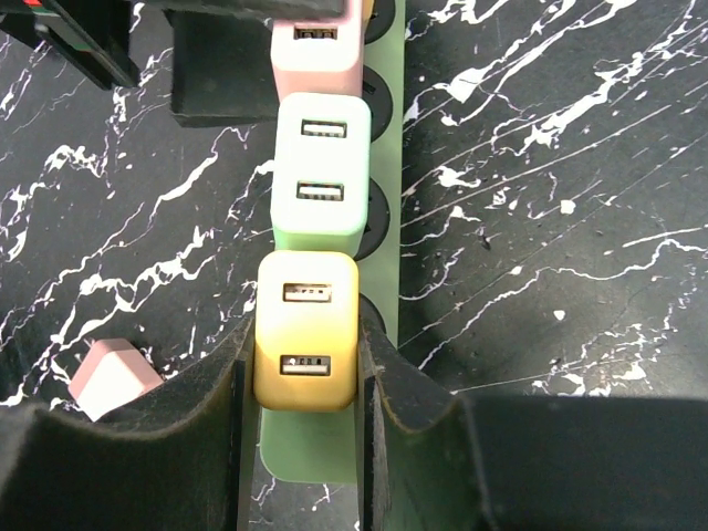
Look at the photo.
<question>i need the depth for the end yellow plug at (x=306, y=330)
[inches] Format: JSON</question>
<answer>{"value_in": 4.6}</answer>
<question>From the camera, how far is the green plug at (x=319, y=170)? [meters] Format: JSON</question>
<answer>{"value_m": 0.122}</answer>
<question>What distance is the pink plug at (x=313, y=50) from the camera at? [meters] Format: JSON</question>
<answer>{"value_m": 0.128}</answer>
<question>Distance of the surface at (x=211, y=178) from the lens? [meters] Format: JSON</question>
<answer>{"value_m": 0.295}</answer>
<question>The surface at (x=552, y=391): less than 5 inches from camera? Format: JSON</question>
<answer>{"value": false}</answer>
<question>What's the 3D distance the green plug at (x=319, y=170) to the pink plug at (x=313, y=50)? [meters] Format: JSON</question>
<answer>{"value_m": 0.034}</answer>
